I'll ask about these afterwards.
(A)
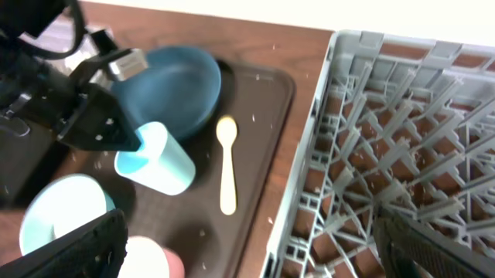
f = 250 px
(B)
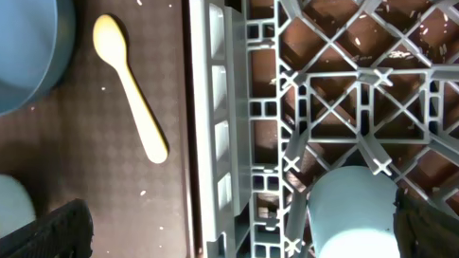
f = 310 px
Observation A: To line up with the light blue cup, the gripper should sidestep left.
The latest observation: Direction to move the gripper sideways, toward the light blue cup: right.
